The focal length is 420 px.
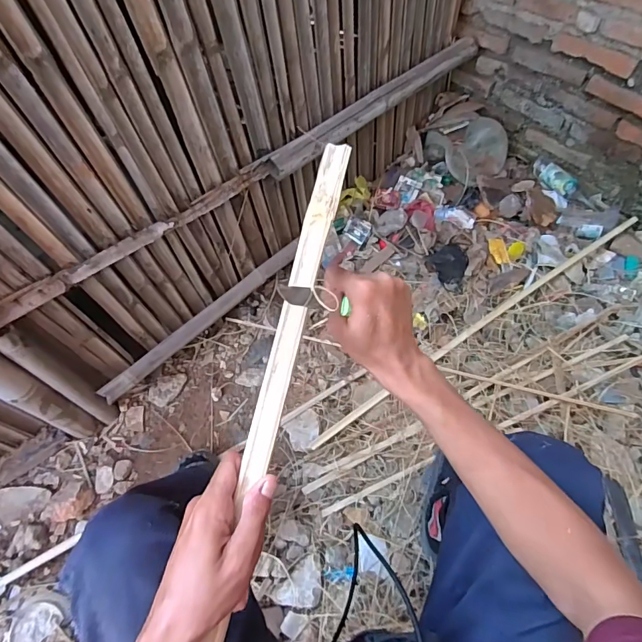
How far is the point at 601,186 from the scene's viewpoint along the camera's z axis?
50.13 inches

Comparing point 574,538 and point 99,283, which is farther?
point 99,283

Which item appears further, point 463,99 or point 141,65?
point 463,99

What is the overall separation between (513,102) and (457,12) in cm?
31.9

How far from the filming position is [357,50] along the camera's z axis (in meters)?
1.04

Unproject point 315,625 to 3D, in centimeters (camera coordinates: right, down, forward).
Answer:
(-1.1, 62.0, 86.0)

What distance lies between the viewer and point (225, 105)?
88.7 cm

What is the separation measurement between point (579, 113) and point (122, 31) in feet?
3.94

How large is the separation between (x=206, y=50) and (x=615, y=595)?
38.09 inches

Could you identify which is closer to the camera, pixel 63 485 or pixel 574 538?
pixel 574 538

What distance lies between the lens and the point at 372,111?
1.11 metres

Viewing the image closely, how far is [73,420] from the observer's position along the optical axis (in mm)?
1050

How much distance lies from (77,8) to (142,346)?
0.73 m

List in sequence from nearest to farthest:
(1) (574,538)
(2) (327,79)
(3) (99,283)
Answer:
(1) (574,538)
(3) (99,283)
(2) (327,79)

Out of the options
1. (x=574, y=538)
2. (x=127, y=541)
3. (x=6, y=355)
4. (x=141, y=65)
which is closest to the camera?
(x=574, y=538)

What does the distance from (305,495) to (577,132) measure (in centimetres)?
127.9

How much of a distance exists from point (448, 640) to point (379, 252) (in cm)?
99.4

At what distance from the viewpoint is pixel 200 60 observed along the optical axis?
0.79m

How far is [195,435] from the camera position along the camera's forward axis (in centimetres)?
111.9

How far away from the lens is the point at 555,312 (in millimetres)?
1143

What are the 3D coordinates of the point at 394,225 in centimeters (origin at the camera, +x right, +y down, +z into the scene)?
(22.7, -29.2, 129.7)

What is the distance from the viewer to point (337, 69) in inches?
40.59

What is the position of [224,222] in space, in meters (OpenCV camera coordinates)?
(-0.240, -0.245, 1.050)
